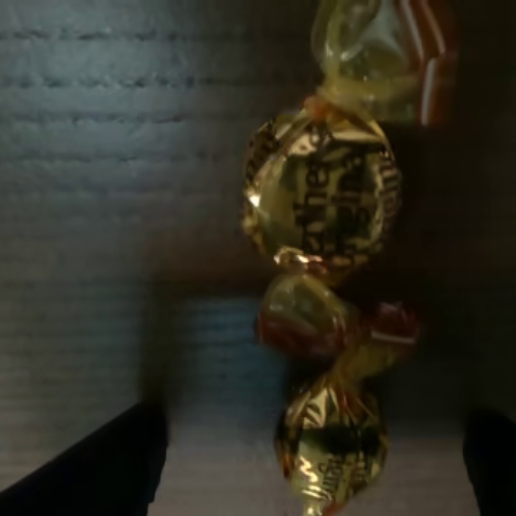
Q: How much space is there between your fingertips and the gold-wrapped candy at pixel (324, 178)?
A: Roughly 59 mm.
